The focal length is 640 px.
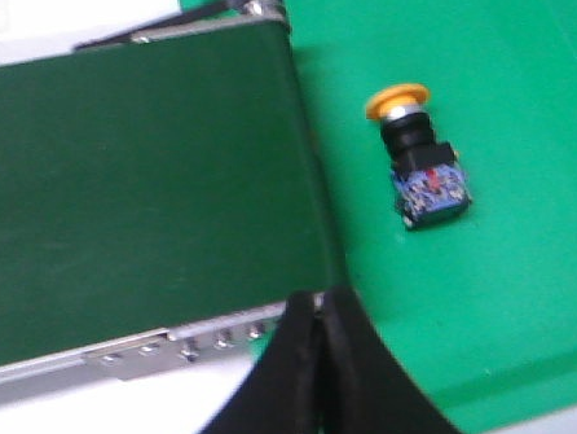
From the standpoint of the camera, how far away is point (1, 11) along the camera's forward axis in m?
0.41

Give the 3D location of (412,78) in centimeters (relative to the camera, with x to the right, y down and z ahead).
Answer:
(7.7, -8.6, 38.8)

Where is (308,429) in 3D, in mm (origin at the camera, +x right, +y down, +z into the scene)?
(2, 24, 76)

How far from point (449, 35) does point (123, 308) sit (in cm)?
26.5

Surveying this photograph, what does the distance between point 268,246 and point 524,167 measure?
6.85 inches

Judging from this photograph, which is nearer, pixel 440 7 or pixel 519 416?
pixel 519 416

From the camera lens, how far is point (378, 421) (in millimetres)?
74

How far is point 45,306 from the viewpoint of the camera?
0.27 meters

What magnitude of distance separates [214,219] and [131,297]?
47 mm

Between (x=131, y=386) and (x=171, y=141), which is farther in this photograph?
(x=131, y=386)

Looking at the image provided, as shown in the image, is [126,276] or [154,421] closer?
[126,276]

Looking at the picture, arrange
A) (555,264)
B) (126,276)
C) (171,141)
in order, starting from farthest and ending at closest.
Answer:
(555,264)
(171,141)
(126,276)

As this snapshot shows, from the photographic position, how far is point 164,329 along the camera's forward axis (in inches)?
10.43

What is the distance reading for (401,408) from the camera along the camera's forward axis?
7.7cm

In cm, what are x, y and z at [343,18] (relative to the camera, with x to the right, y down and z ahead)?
(3.5, -12.8, 40.3)

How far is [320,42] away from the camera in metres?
0.40

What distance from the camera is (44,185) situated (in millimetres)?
289

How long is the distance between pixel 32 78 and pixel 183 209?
0.334 ft

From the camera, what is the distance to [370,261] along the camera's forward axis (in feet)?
1.12

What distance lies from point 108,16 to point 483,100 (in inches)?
9.53

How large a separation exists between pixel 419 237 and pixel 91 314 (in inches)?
6.83

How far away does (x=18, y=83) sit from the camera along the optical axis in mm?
308

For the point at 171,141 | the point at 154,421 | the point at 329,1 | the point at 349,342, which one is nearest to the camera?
the point at 349,342
